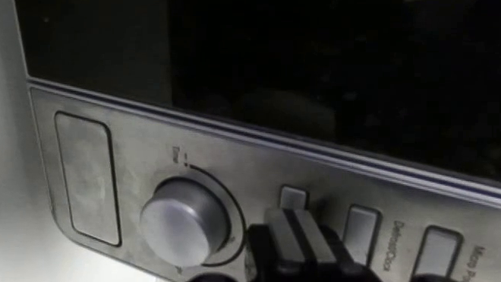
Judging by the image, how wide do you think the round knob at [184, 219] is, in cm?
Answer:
I'd put it at 2.8 cm.
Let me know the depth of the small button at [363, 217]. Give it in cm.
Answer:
Approximately 15.7 cm.
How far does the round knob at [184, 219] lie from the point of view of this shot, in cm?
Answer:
About 18.4 cm.
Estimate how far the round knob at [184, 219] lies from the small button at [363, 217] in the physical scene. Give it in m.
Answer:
It comes to 0.058 m.
